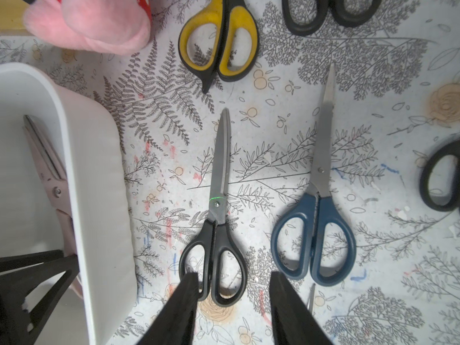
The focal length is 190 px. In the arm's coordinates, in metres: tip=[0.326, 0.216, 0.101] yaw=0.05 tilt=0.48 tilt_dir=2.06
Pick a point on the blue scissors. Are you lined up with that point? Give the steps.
Blue scissors: at (315, 210)
Where the gripper would land: (255, 227)
Error right in the picture ≈ 0.052 m
Error up in the picture ≈ 0.018 m
Picture right, in the arm's axes = (cos(yaw), sin(yaw)) = (cos(0.05), sin(0.05)) = (0.999, 0.050)
Picture up, in the arm's axes = (-sin(yaw), cos(yaw)) = (-0.050, 0.999)
Move = error right × picture right + error up × picture up = 0.052 × (0.999, 0.050) + 0.018 × (-0.050, 0.999) = (0.051, 0.021) m
Target = tip + move = (0.326, 0.216) + (0.051, 0.021) = (0.377, 0.237) m
Distance to move = √(0.051² + 0.021²) = 0.055 m
Lined up (within 0.02 m)? 0.055 ≥ 0.02, so no
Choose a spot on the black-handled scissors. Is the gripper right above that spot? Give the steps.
Black-handled scissors: at (348, 19)
Where the gripper would land: (255, 227)
Error right in the picture ≈ 0.071 m
Error up in the picture ≈ 0.157 m
Picture right, in the arm's axes = (cos(yaw), sin(yaw)) = (cos(0.05), sin(0.05)) = (0.999, 0.050)
Picture up, in the arm's axes = (-sin(yaw), cos(yaw)) = (-0.050, 0.999)
Move = error right × picture right + error up × picture up = 0.071 × (0.999, 0.050) + 0.157 × (-0.050, 0.999) = (0.063, 0.160) m
Target = tip + move = (0.326, 0.216) + (0.063, 0.160) = (0.389, 0.376) m
Distance to move = √(0.063² + 0.160²) = 0.172 m
Lined up (within 0.02 m)? 0.172 ≥ 0.02, so no
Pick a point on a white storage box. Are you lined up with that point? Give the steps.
White storage box: at (5, 91)
Where the gripper would land: (255, 227)
Error right in the picture ≈ -0.211 m
Error up in the picture ≈ 0.113 m
Picture right, in the arm's axes = (cos(yaw), sin(yaw)) = (cos(0.05), sin(0.05)) = (0.999, 0.050)
Picture up, in the arm's axes = (-sin(yaw), cos(yaw)) = (-0.050, 0.999)
Move = error right × picture right + error up × picture up = -0.211 × (0.999, 0.050) + 0.113 × (-0.050, 0.999) = (-0.216, 0.102) m
Target = tip + move = (0.326, 0.216) + (-0.216, 0.102) = (0.110, 0.318) m
Distance to move = √((-0.216)² + 0.102²) = 0.239 m
Lined up (within 0.02 m)? 0.239 ≥ 0.02, so no
